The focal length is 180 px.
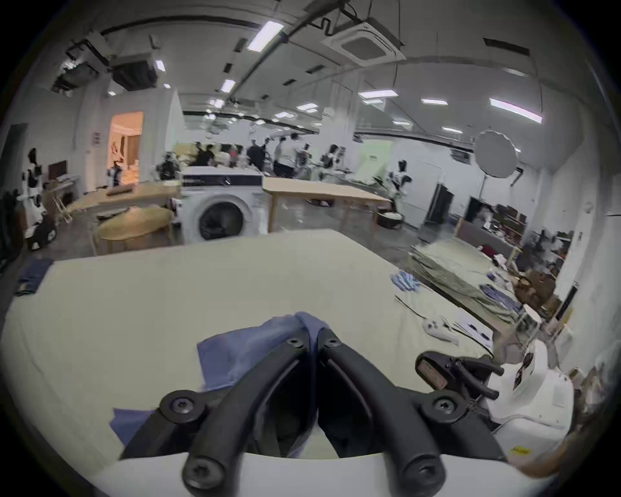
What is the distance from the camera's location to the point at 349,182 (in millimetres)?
4562

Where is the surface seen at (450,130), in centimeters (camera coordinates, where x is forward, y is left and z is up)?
(485.2, -550.0, 464.8)

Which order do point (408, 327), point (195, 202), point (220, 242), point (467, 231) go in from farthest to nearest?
point (467, 231) > point (195, 202) > point (220, 242) > point (408, 327)

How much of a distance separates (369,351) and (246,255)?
1.936ft

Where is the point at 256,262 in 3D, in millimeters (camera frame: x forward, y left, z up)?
(709, 217, -52)

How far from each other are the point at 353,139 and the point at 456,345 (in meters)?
7.22

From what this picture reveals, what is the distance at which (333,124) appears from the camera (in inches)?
216.79

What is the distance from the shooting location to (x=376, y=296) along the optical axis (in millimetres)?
641

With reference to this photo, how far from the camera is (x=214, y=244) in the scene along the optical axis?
77.7cm

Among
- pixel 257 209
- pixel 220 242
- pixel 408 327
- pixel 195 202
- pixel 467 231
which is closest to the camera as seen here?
pixel 408 327

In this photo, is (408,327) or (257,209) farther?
(257,209)

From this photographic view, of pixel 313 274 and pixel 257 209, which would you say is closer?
pixel 313 274

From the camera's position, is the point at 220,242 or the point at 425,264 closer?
the point at 220,242

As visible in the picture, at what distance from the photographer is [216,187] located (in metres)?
1.05

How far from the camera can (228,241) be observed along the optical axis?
822 millimetres

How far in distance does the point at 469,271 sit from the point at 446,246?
0.62 meters

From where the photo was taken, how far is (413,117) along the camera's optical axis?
5.37 m

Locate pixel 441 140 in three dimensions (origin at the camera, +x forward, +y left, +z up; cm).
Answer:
(569.5, -557.2, 463.0)

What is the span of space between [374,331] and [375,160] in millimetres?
5105

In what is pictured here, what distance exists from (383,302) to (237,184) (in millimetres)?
1117

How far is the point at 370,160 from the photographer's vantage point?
4.64 meters

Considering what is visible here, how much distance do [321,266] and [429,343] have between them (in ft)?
1.66

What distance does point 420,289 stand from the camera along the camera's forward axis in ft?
2.42
